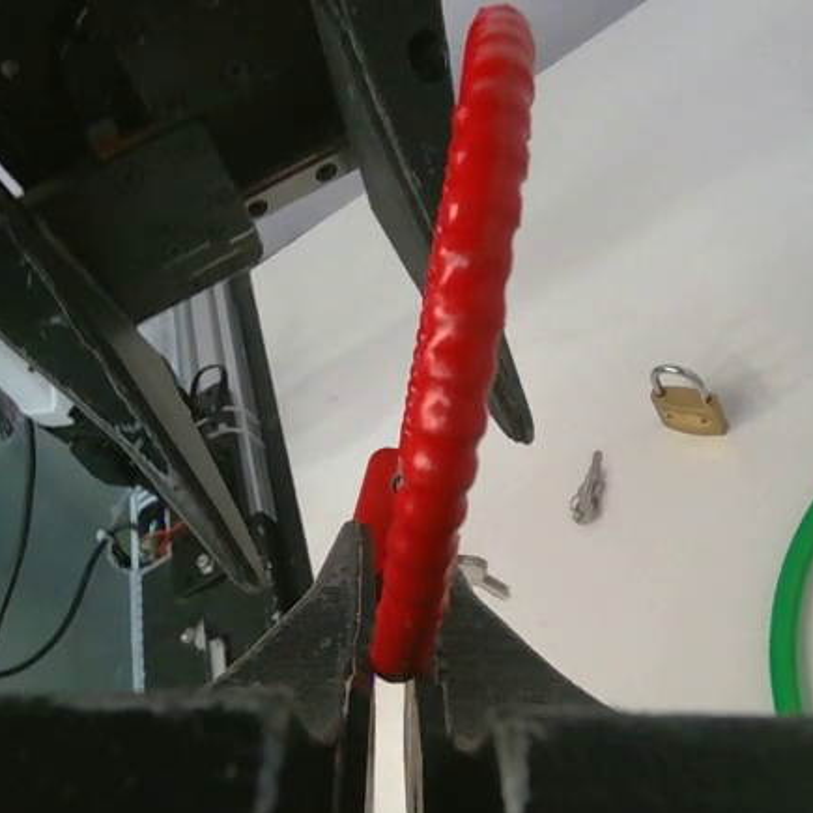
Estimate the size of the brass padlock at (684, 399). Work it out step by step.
Real size ≈ 3.5 cm
Opposite edges: (653, 399), (718, 399)
Apparent size = 718 − 653 = 65 px
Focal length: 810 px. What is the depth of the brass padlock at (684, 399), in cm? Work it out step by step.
Depth = focal length × real size / apparent size = 810 × 3.5 / 65 = 43.6 cm
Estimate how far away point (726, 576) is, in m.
0.41
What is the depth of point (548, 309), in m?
0.58
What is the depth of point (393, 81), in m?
0.15
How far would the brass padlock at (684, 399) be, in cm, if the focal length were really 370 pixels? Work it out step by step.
Depth = focal length × real size / apparent size = 370 × 3.5 / 65 = 19.9 cm
